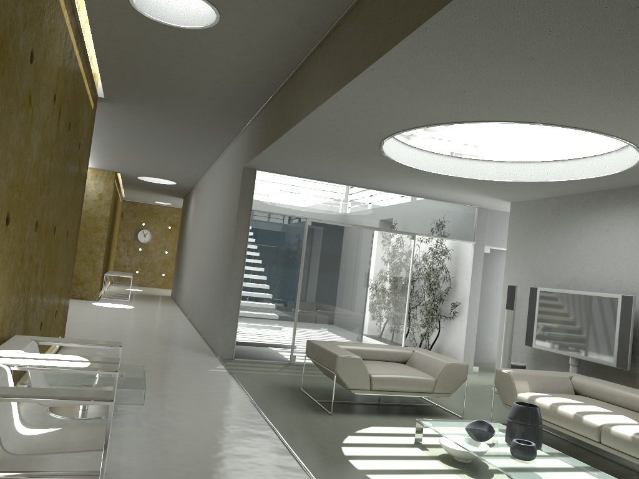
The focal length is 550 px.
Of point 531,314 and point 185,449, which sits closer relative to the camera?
point 185,449

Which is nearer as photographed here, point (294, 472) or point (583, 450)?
point (294, 472)

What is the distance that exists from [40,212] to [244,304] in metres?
3.82

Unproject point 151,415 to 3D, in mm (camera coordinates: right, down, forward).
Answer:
(-1404, 1467, 4621)

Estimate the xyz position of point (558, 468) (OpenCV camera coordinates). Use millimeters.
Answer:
(1621, 1557, 3758)

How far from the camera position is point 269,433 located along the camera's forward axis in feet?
14.7

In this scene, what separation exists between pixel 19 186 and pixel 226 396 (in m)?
2.97

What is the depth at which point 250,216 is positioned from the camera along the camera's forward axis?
7854 mm

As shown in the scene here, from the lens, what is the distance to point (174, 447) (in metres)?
3.90

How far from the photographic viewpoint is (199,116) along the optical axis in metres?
7.70

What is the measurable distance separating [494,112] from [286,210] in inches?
168

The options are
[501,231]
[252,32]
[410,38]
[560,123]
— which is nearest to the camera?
[410,38]

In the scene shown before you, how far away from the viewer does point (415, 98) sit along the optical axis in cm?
411

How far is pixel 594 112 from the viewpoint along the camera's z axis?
13.0 feet

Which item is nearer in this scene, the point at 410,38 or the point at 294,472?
the point at 410,38

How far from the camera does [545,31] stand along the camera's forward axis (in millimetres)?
2847

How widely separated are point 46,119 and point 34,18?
948 millimetres

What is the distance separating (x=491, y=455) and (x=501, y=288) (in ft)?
19.2

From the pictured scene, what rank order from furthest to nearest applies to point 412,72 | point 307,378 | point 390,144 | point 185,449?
point 307,378, point 390,144, point 185,449, point 412,72

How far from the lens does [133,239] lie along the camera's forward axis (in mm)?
21665

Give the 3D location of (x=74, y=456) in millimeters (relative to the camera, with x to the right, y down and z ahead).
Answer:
(-1563, 1384, 3531)

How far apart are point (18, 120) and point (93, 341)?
1.60 metres

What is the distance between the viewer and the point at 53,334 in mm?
6126
